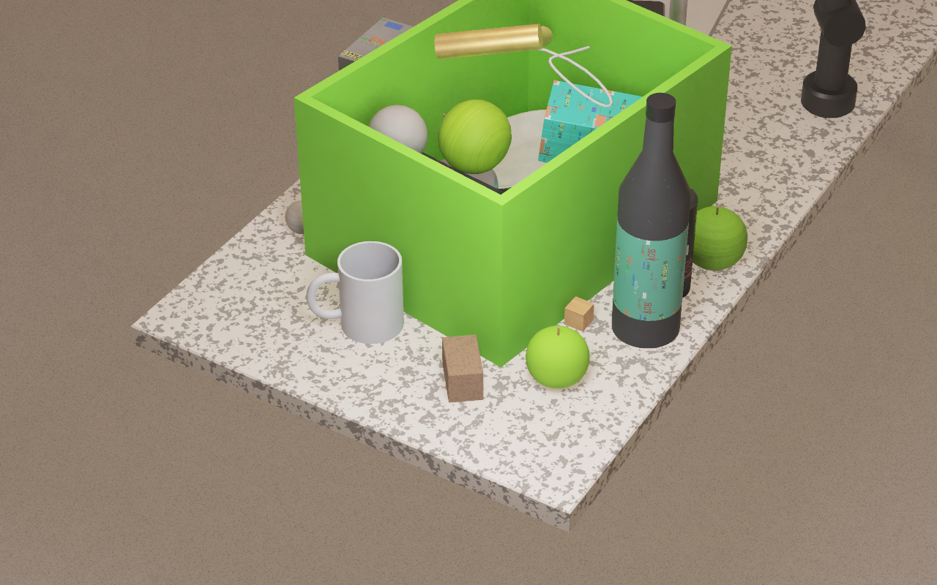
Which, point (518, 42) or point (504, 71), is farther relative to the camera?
point (504, 71)

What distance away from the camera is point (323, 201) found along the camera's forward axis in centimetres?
220.5

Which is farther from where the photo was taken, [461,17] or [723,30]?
[723,30]

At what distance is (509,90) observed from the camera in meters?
2.442

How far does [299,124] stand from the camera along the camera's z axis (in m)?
2.164

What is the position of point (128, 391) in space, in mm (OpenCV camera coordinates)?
(-566, 165, 3263)

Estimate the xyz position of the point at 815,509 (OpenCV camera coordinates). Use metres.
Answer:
(0.538, 0.337, 3.046)

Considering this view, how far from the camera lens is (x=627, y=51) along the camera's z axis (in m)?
2.322

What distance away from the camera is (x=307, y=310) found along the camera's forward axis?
2208 millimetres

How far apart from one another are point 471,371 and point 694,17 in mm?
806

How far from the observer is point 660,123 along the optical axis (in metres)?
1.994

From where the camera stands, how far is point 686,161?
7.406 ft

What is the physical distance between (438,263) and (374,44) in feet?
1.194

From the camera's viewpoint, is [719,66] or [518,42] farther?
[719,66]

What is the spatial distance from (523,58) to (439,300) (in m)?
0.429

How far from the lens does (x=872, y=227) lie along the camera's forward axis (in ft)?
11.806

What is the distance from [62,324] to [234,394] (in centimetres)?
36.4
